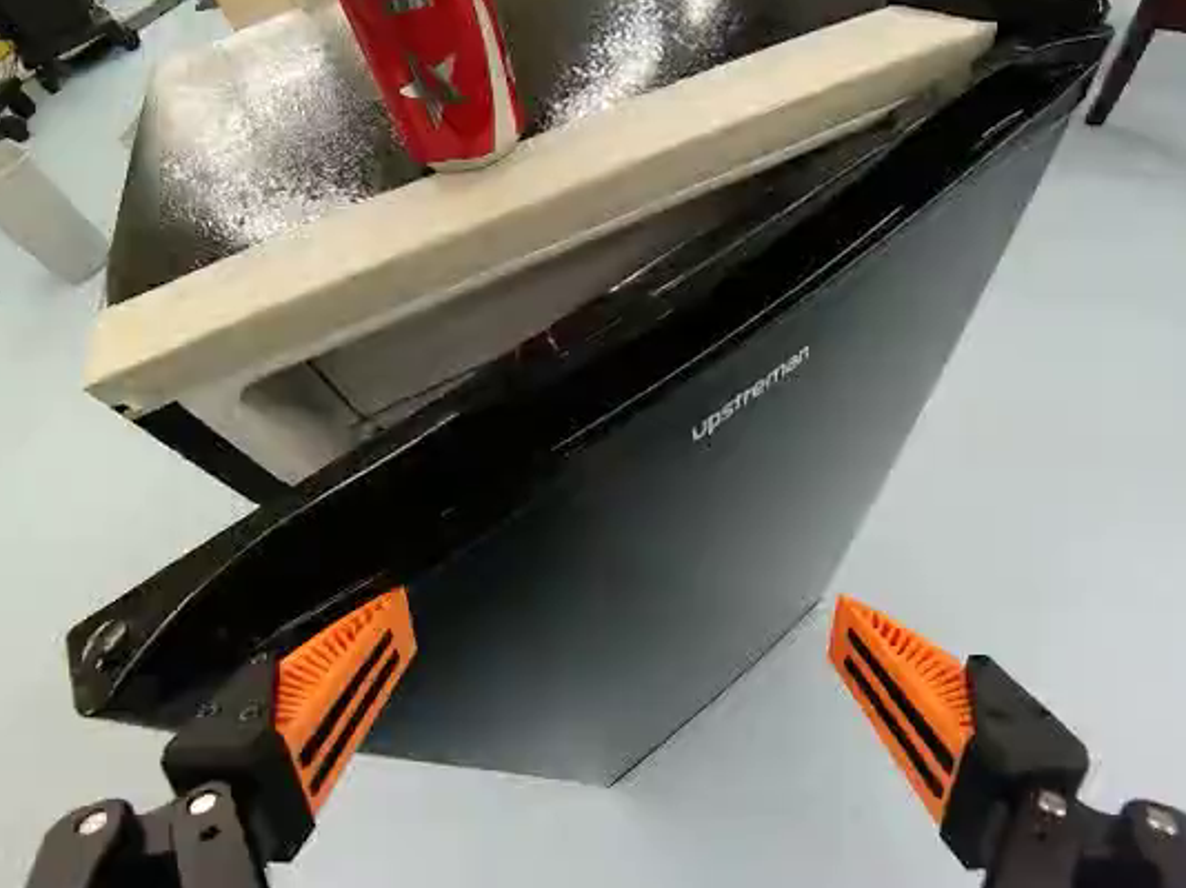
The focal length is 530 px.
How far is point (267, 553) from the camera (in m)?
0.160
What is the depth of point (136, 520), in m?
1.223
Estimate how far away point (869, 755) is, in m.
0.780
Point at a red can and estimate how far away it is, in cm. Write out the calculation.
Location: (431, 56)
Endpoints: (367, 64), (490, 8)
Size in the image = sqrt((490 - 367)^2 + (64 - 8)^2) = 135 px
Real size: about 5.3 cm
Depth = focal length * real size / size in the image = 530 * 5.3 / 135 = 20.8 cm
